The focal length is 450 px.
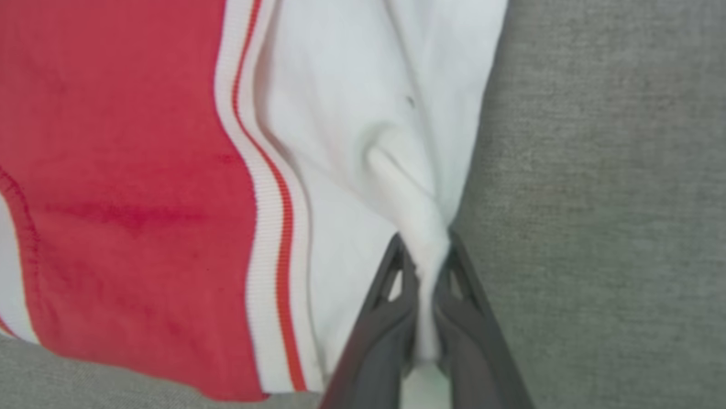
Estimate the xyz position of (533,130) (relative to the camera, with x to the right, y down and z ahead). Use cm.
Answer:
(4.6, -2.0, 11.7)

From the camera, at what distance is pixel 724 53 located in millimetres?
104

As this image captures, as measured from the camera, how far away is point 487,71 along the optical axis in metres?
0.114

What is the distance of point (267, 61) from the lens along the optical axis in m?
0.126

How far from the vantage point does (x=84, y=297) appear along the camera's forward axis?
0.150m

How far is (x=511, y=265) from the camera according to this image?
120 millimetres

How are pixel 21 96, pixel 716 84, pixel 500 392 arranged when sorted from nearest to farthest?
pixel 500 392 < pixel 716 84 < pixel 21 96

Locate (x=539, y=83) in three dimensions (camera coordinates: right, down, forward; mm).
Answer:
(47, -32, 116)

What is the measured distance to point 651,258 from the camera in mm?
109

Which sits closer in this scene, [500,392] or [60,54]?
[500,392]

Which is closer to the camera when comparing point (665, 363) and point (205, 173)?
point (665, 363)

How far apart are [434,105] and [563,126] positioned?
35mm

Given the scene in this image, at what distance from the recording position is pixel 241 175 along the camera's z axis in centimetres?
13.6

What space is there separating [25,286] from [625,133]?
18.9 centimetres

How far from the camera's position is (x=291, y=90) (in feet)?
0.402

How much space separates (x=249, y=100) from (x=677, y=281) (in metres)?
0.126

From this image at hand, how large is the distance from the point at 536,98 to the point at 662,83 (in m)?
0.032
